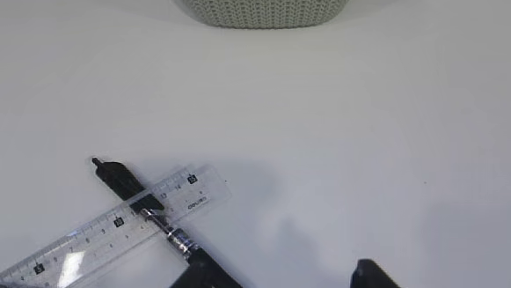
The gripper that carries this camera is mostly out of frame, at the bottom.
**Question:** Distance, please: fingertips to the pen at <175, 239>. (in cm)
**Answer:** 14.8

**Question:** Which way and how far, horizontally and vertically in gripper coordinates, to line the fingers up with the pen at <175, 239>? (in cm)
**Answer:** left: 5.9, down: 6.2

